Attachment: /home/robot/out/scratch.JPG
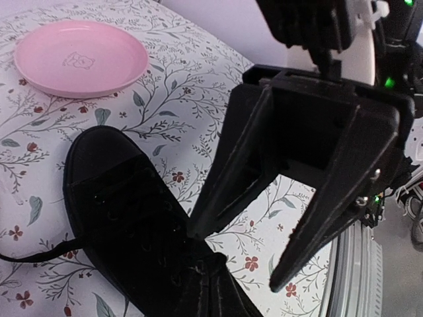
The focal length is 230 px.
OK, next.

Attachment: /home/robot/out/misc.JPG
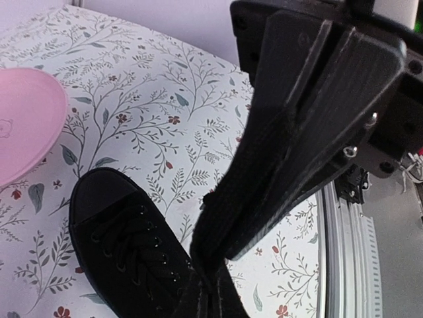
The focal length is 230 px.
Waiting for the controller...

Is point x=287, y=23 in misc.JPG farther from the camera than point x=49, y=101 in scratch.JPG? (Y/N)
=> N.
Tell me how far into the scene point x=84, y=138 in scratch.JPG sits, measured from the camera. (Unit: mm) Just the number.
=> 170
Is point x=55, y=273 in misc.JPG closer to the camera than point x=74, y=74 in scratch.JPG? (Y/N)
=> Y.
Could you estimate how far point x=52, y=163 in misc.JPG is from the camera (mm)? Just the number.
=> 211
